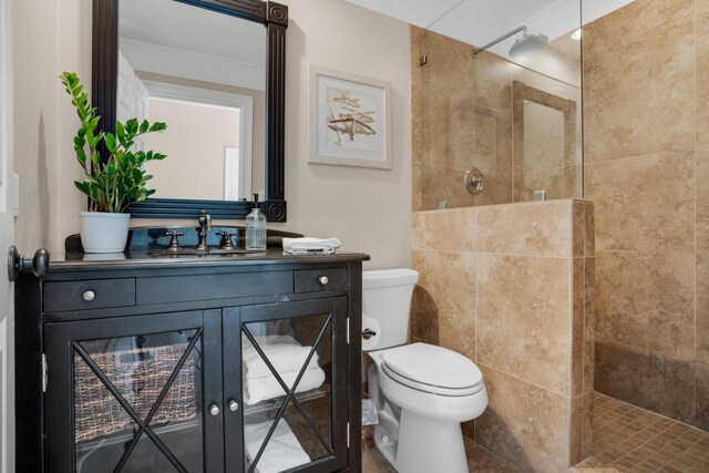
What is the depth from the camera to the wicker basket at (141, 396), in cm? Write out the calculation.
Opposite edges: (74, 394), (197, 394)
Physical size across the view: about 32.9 cm
Size in pixels = 197 - 74 = 123 px
Focal length: about 360 px
Distance = focal length * physical size / size in pixels = 360 * 32.9 / 123 = 96.3 cm
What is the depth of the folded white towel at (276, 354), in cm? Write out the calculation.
Opposite edges: (242, 357), (318, 355)
Physical size across the view: about 24.1 cm
Size in pixels = sqrt((318 - 242)^2 + (357 - 355)^2) = 76 px
Distance = focal length * physical size / size in pixels = 360 * 24.1 / 76 = 114.2 cm
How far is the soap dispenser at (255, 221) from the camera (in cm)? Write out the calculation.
Opposite edges: (256, 193), (256, 250)
Physical size across the view: about 25.0 cm
Size in pixels = 250 - 193 = 57 px
Distance = focal length * physical size / size in pixels = 360 * 25.0 / 57 = 157.9 cm
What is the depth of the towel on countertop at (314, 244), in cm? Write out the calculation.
Opposite edges: (282, 245), (340, 245)
Physical size across the view: about 21.0 cm
Size in pixels = 340 - 282 = 58 px
Distance = focal length * physical size / size in pixels = 360 * 21.0 / 58 = 130.3 cm
